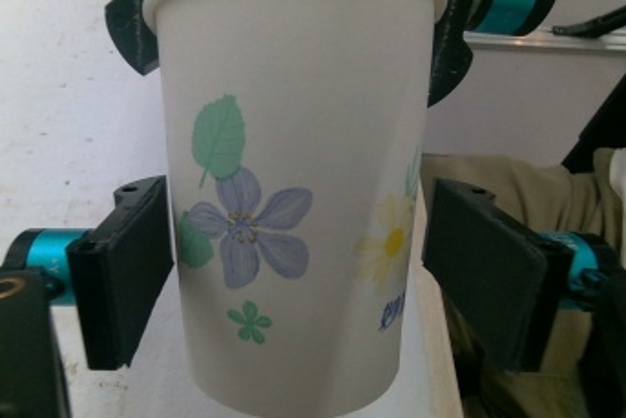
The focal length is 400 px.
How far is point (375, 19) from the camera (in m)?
0.072
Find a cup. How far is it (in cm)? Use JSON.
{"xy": [296, 57], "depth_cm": 7.1}
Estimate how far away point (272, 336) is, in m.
0.082
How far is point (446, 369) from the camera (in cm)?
18.4
